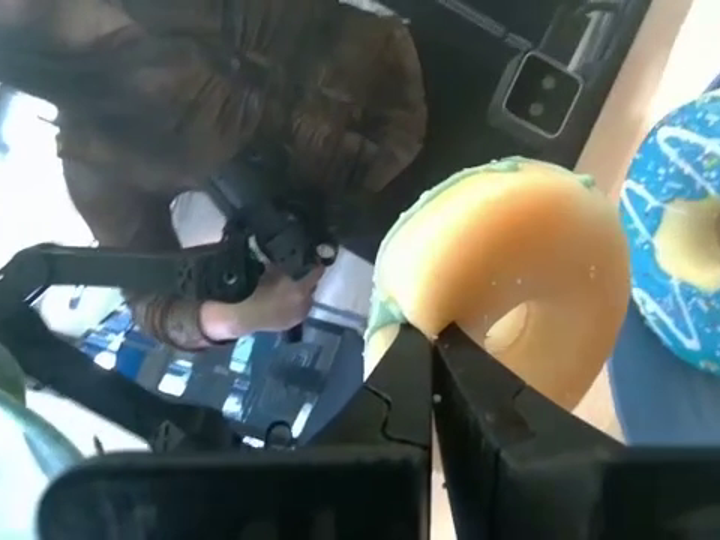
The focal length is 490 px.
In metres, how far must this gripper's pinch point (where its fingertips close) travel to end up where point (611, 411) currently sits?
0.132

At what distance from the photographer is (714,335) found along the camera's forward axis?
0.128 meters

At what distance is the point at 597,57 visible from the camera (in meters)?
0.296

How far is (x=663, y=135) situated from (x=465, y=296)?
0.090 metres

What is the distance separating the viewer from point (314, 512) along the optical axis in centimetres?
3.7

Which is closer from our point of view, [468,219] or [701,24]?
[468,219]

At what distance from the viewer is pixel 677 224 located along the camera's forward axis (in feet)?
0.461

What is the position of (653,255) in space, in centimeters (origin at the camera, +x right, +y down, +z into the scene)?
(9.2, -0.4, 14.8)

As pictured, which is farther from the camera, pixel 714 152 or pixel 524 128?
pixel 524 128

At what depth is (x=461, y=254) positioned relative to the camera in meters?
0.102

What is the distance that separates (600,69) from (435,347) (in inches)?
11.15

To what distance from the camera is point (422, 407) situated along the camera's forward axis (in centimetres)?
6.6

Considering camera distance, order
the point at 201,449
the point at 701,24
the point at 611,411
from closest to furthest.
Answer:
the point at 611,411 → the point at 701,24 → the point at 201,449

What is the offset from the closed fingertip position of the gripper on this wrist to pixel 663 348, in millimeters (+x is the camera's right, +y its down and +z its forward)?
(87, 8, 51)

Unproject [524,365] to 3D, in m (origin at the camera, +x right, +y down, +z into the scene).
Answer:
(0.041, 0.024, 0.121)

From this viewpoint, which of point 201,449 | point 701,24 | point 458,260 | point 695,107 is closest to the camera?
point 458,260

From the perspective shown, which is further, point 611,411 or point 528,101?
point 528,101

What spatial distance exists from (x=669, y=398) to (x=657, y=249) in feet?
0.159

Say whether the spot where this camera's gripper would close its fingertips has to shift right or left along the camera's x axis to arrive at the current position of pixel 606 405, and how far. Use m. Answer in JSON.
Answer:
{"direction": "right", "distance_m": 0.089}

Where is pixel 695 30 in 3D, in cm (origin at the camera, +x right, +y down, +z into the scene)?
(17.7, -12.6, 24.6)

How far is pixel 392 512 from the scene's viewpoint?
0.036 m

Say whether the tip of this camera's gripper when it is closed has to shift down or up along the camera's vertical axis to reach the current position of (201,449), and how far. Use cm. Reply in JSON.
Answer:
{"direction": "down", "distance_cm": 17.1}

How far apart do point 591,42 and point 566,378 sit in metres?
0.263

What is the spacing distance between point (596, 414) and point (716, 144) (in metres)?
0.128

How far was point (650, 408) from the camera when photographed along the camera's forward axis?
0.154 meters

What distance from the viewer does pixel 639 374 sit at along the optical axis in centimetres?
16.1

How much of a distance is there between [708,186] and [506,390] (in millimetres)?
100
